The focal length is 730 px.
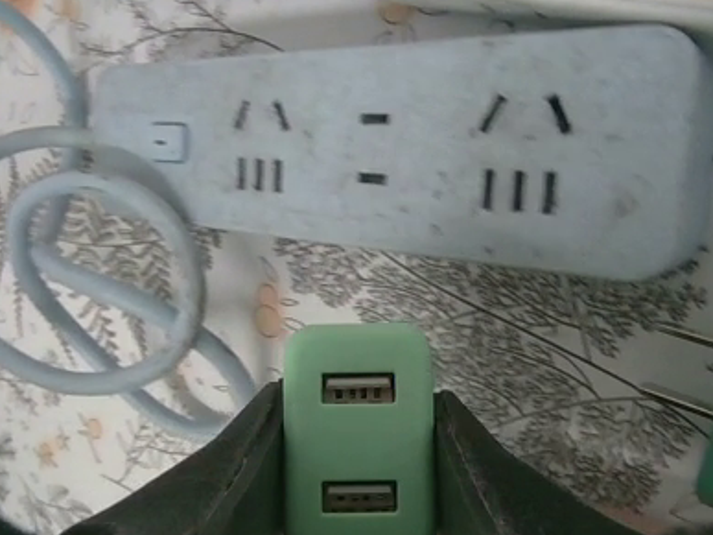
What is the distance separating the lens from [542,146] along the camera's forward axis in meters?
0.136

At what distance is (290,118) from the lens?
175 mm

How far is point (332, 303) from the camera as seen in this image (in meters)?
0.205

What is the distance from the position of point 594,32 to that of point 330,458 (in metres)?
0.087

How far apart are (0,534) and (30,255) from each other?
211mm

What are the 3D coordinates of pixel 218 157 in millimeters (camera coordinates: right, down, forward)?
(-36, -28, 191)

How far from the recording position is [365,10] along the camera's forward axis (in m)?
0.195

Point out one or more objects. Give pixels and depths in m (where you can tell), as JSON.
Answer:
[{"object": "blue-grey power strip", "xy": [404, 178], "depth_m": 0.156}, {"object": "coiled cable", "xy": [54, 261]}]

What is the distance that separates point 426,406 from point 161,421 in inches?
5.68

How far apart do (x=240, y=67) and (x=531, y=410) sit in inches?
4.34

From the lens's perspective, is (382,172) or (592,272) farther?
(382,172)

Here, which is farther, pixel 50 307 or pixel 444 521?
pixel 50 307

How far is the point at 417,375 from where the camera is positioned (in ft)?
0.398

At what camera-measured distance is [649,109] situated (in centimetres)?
12.4

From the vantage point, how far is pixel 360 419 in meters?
0.119

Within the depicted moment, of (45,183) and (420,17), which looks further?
(45,183)

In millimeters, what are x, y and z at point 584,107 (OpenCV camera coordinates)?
(41, -29, 131)

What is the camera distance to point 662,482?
15.0 cm
